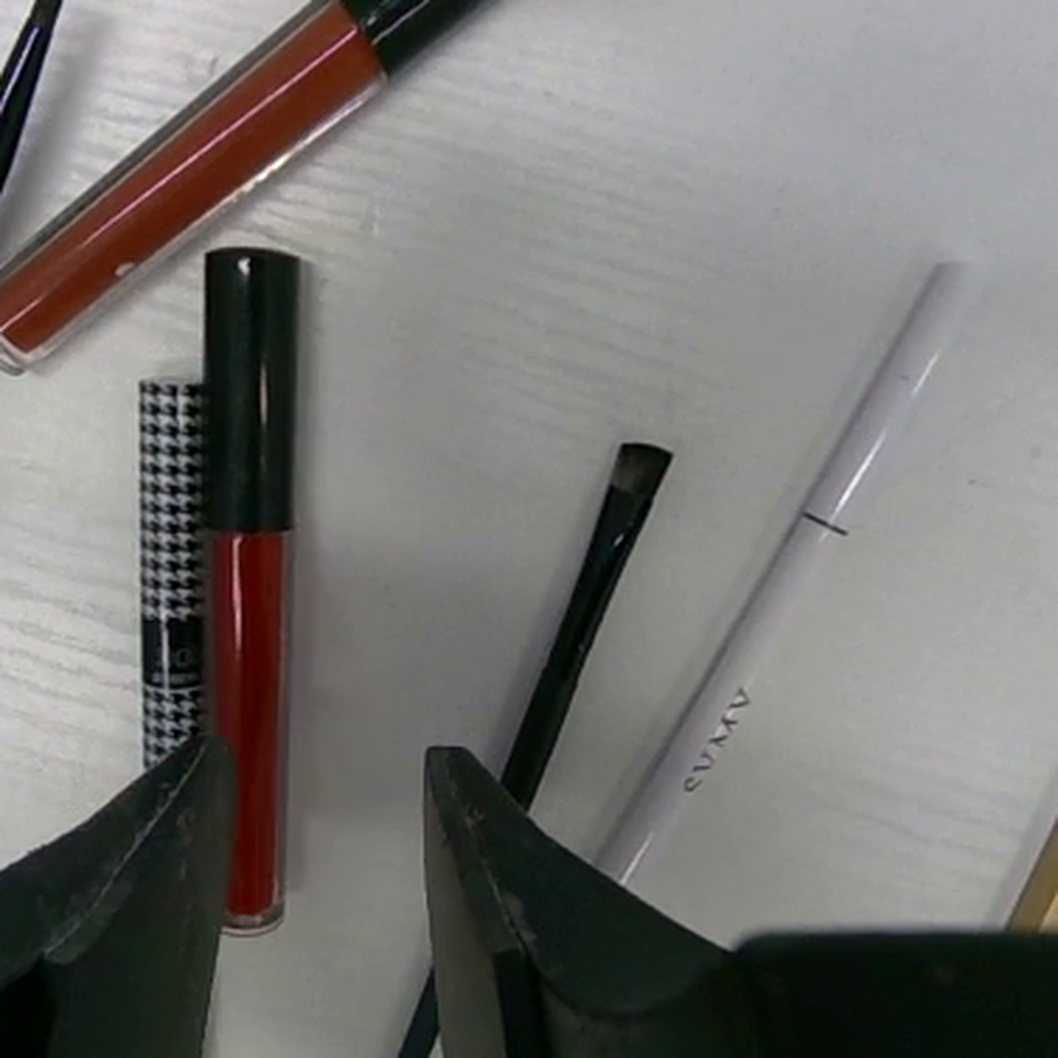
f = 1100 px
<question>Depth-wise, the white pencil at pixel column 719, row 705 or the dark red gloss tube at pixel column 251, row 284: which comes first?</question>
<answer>Should be the dark red gloss tube.</answer>
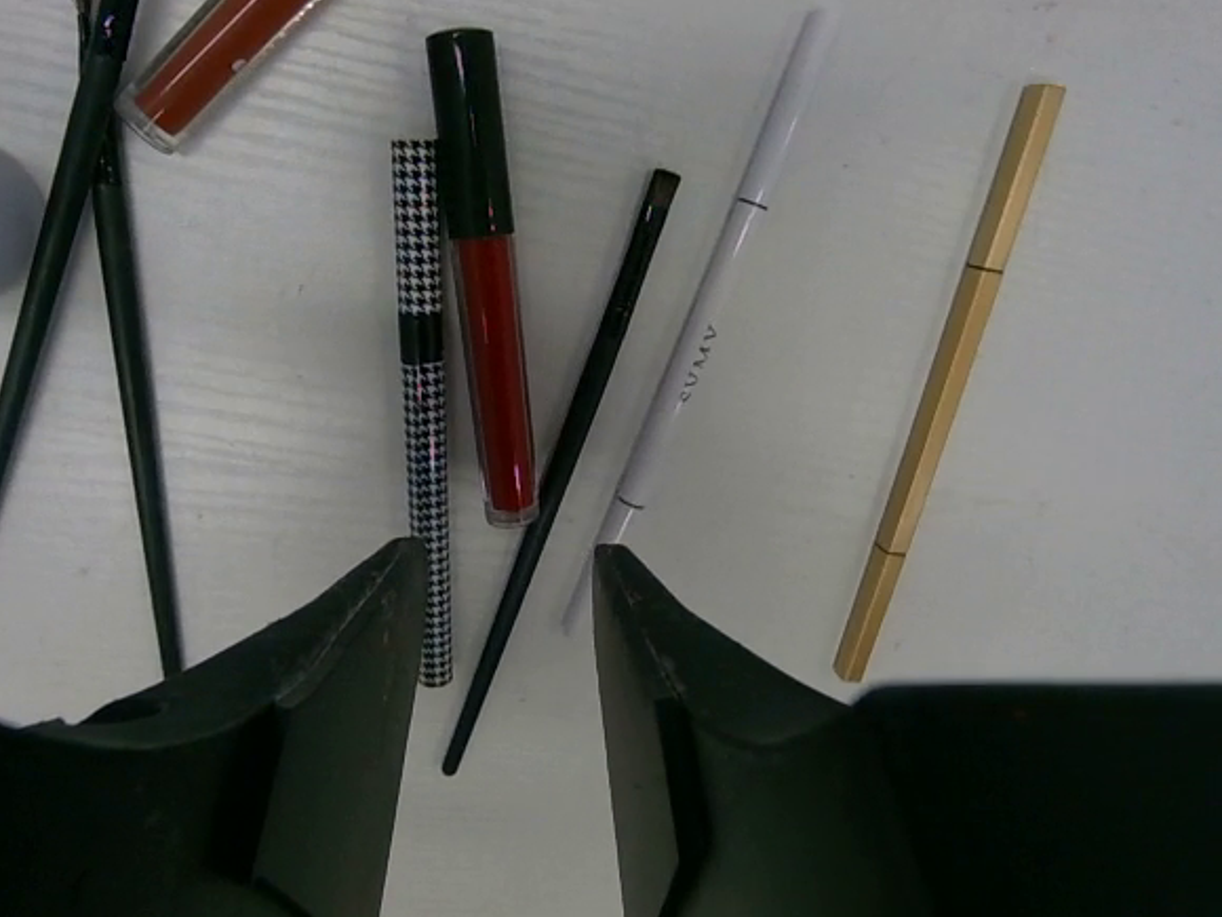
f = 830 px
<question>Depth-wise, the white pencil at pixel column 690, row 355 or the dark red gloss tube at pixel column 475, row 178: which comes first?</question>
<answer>Should be the dark red gloss tube.</answer>
